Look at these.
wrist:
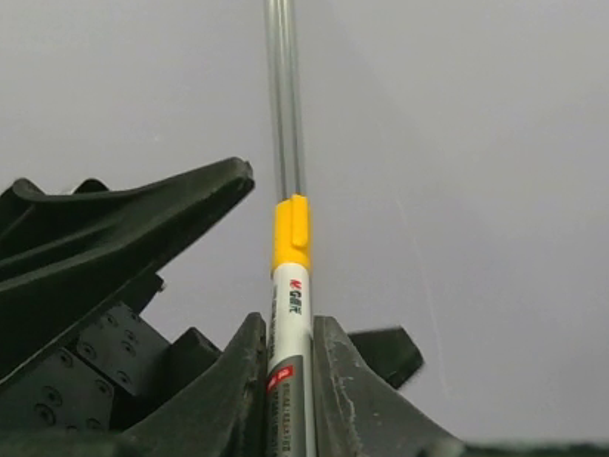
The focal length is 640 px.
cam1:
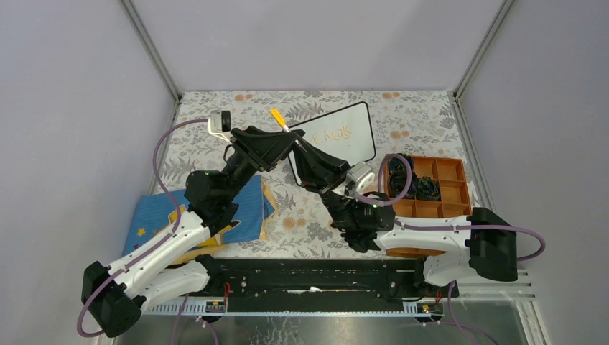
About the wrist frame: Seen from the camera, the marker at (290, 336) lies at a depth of 142mm.
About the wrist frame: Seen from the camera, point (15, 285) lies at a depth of 149mm.
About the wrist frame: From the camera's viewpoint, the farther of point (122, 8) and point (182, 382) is point (122, 8).
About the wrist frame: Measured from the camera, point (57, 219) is 174mm away.
